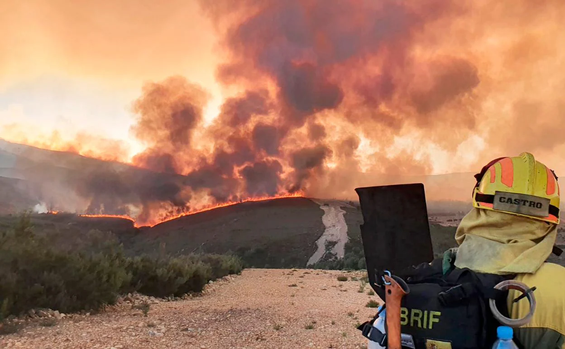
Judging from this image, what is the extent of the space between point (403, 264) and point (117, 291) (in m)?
8.16

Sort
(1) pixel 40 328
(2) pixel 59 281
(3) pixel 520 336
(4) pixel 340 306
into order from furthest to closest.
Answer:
(4) pixel 340 306, (2) pixel 59 281, (1) pixel 40 328, (3) pixel 520 336

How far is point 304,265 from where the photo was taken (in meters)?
31.8

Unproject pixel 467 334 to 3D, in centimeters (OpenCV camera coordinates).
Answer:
(63, 55, 132)

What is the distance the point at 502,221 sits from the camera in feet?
4.95

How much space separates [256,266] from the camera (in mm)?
30062

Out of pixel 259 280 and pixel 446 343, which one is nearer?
pixel 446 343

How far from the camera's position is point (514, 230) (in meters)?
1.50

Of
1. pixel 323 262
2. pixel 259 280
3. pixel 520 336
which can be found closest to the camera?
pixel 520 336

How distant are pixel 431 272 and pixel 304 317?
23.0 ft

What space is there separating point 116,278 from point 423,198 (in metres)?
8.24

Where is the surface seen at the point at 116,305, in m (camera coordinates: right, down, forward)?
(-3.60, 2.84, 8.35)

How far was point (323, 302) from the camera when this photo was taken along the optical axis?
1025 centimetres

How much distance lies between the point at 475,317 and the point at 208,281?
43.2 ft

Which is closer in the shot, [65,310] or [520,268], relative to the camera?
[520,268]

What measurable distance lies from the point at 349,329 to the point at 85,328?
4.62 meters

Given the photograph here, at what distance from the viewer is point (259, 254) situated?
1352 inches

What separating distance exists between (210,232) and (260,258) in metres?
17.8

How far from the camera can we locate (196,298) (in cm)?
1102

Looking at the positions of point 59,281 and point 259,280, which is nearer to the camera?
point 59,281

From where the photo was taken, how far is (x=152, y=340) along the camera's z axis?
605 cm

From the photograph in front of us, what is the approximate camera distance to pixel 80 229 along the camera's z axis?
57.4 feet

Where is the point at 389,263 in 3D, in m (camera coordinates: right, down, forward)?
(0.66, 0.55, 2.38)
